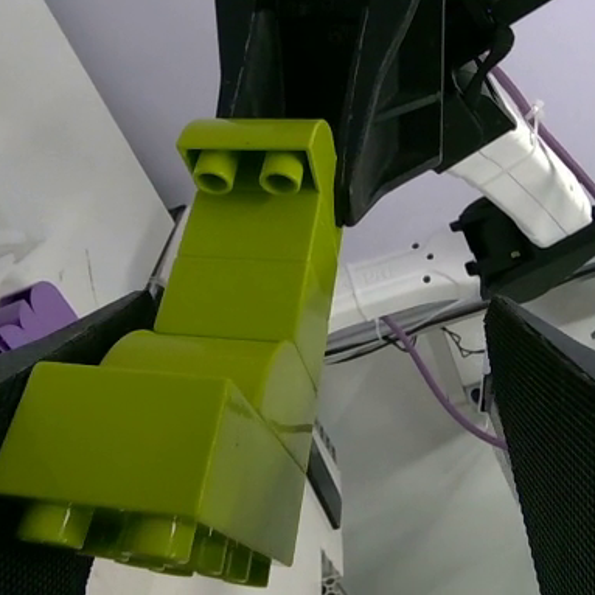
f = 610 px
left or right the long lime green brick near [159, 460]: Left.
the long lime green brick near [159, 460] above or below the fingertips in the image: Below.
